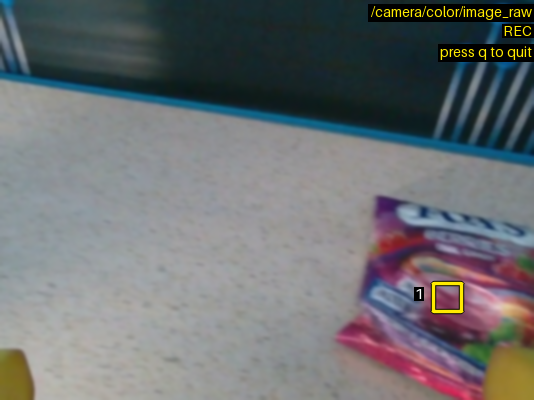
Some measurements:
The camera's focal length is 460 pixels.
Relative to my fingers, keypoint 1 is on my right.
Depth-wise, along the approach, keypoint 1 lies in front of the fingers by 16.1 centimeters.
